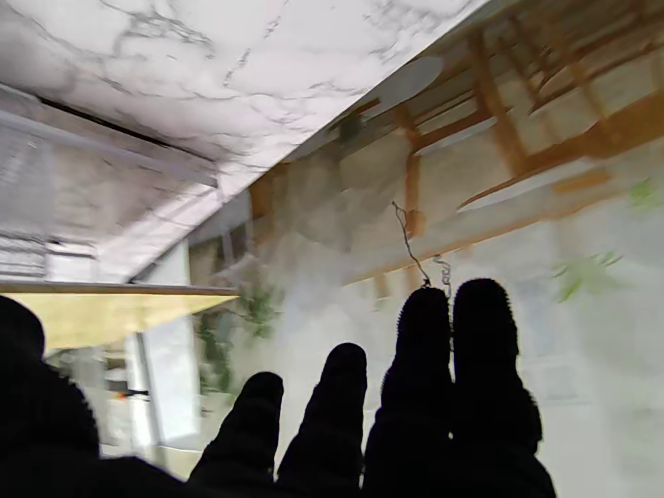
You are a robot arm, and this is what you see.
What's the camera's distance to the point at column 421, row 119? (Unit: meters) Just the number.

0.675

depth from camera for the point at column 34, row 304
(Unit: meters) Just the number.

0.295

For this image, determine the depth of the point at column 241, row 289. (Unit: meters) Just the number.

0.889

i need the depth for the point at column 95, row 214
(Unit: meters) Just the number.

0.563

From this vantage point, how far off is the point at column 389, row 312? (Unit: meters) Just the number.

0.613

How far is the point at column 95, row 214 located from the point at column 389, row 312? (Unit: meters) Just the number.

0.485

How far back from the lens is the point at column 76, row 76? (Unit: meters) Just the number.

0.318

